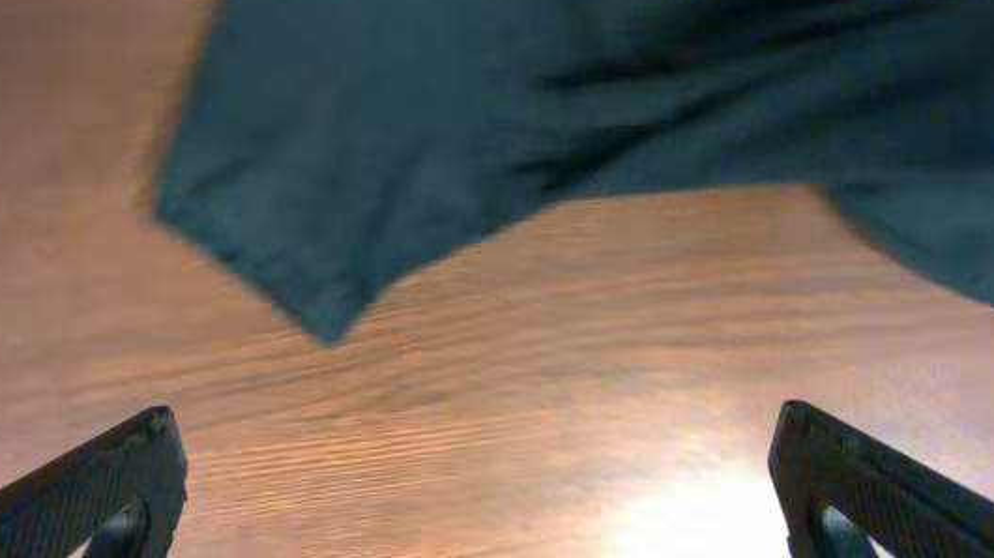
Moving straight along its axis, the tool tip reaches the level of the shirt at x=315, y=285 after 13.2 cm.
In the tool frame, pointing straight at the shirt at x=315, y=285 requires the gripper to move down.
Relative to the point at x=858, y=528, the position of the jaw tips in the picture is higher.
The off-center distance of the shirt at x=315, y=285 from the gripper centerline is 6.5 cm to the left.
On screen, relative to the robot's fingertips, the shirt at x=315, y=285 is higher.
